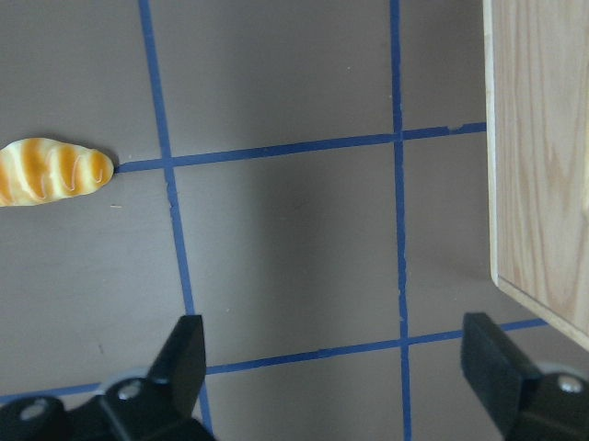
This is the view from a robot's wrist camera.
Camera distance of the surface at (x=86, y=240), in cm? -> Around 45.9cm.
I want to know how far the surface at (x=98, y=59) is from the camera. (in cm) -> It's roughly 42.0cm from the lens.
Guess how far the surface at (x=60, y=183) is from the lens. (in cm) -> Roughly 41.4cm from the viewpoint.
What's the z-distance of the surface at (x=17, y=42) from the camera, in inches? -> Roughly 16.1in from the viewpoint.
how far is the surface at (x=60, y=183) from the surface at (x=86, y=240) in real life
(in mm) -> approx 73mm
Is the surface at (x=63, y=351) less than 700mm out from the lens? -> Yes.
